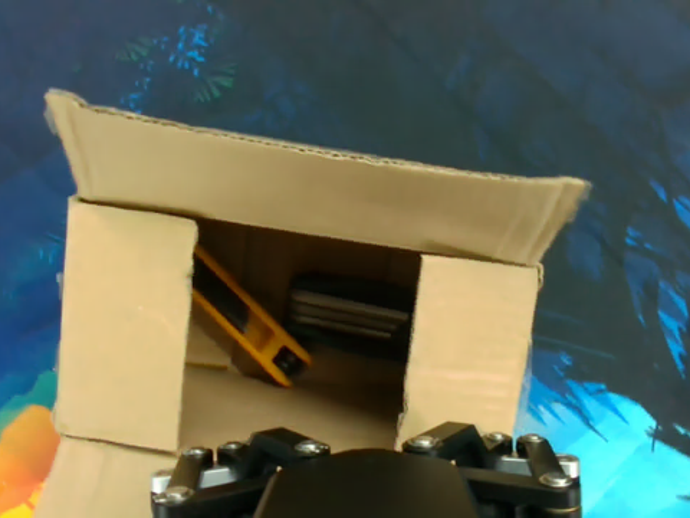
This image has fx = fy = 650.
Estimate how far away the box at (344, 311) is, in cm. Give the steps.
Real size ≈ 20.7 cm
Edge pixels: (63, 304), (532, 317)
Apparent size = sqrt((532 - 63)^2 + (317 - 304)^2) = 469 px
Distance from the camera = focal length * real size / apparent size = 650 * 20.7 / 469 = 28.7 cm
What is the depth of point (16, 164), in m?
0.421
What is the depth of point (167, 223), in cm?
27.8
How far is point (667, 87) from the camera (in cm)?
43.4
